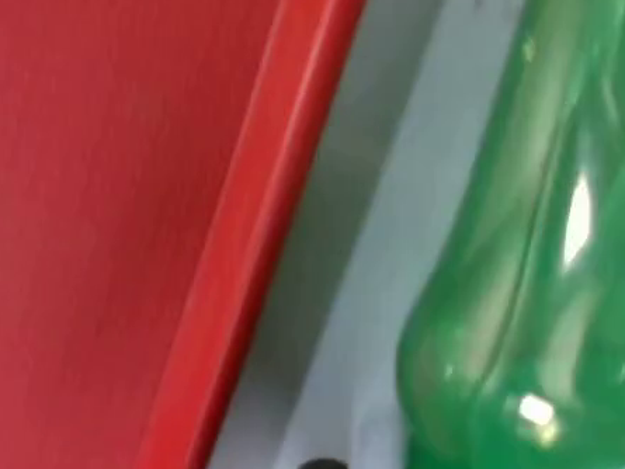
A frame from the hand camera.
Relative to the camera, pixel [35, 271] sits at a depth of 12.4 cm.
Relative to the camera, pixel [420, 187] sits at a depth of 11.5 cm.
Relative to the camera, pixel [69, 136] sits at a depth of 12.0 cm.
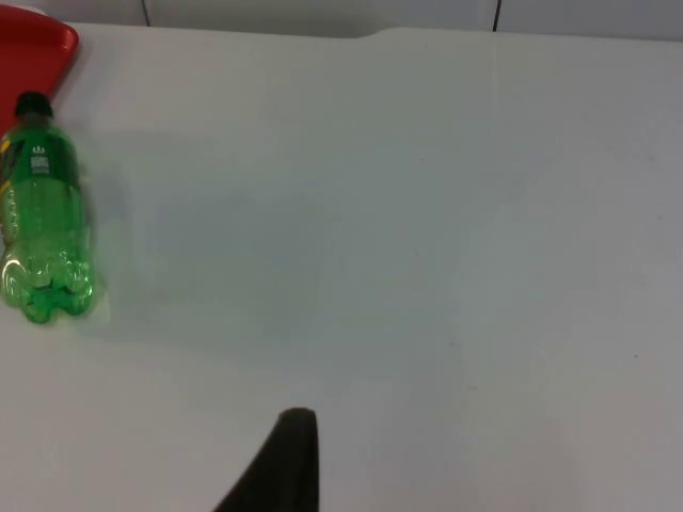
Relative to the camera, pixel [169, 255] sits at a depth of 51.8 cm.
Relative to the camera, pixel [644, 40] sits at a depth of 71.7 cm.
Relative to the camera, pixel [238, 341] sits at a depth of 46.5 cm.
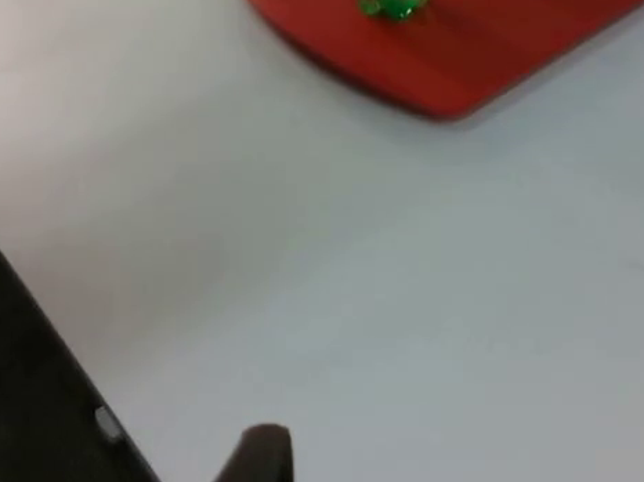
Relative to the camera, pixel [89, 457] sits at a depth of 128.0 cm.
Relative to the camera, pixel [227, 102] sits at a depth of 62.0 cm.
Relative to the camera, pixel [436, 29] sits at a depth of 66.5 cm.
